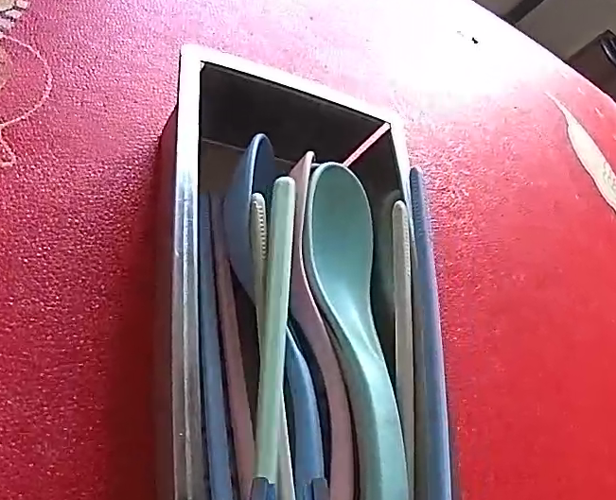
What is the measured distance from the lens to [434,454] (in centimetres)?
17.8

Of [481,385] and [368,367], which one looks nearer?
[368,367]

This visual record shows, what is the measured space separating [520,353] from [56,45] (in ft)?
0.86

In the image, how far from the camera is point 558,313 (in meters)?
0.32

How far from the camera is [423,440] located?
0.597ft

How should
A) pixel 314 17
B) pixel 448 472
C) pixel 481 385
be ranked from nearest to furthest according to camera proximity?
pixel 448 472 < pixel 481 385 < pixel 314 17

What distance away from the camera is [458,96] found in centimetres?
36.3

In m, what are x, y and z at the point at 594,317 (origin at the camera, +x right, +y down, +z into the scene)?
(0.186, 0.038, 0.345)

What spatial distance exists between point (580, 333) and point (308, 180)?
0.22m

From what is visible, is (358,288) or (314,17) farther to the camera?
(314,17)

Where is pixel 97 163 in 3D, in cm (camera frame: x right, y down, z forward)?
(-7.6, -3.4, 20.4)

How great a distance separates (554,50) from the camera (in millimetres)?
1410

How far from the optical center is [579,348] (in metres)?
0.32

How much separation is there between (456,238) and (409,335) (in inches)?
4.40

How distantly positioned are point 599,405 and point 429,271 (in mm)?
185

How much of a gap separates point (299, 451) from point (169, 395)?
51 millimetres

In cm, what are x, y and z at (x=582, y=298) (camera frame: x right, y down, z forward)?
(17.6, 2.6, 34.4)

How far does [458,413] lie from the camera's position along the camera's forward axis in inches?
9.53

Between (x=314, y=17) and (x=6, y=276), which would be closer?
(x=6, y=276)

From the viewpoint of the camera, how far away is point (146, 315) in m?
0.19

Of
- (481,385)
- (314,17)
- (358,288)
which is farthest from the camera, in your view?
(314,17)

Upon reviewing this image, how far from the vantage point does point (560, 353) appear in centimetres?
30.5

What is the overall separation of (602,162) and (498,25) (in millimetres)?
148
